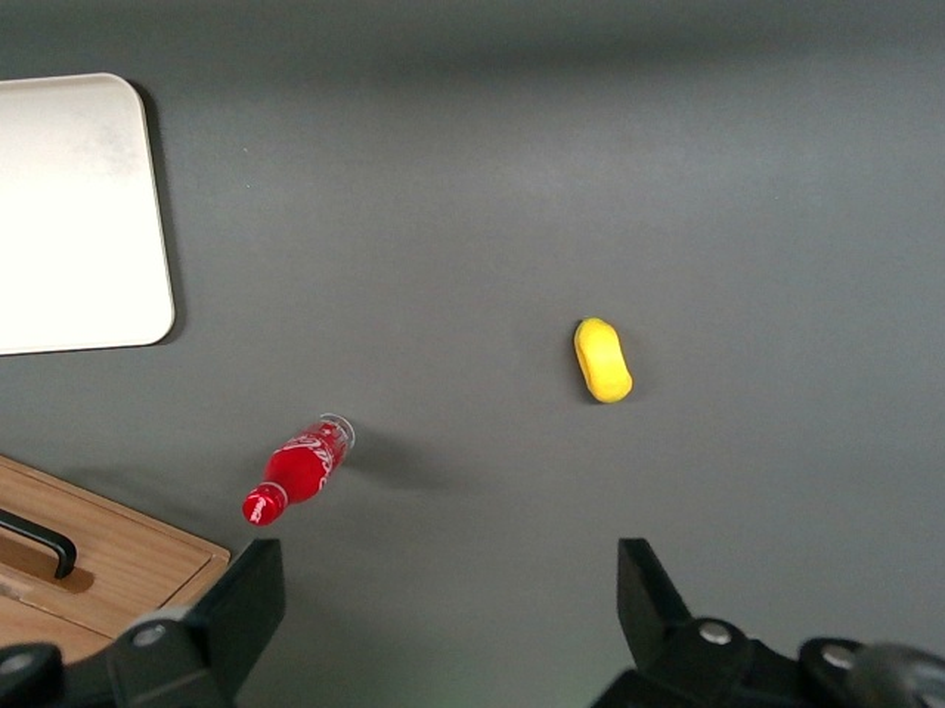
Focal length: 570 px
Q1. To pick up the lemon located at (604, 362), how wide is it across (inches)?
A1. 1.7

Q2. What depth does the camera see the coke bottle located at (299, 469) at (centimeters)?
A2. 48.3

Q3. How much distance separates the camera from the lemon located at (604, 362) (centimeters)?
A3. 54.1

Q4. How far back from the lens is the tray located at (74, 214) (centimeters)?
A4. 57.3

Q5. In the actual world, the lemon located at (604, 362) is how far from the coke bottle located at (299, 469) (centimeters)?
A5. 29.3

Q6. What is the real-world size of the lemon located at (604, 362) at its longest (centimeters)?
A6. 8.7

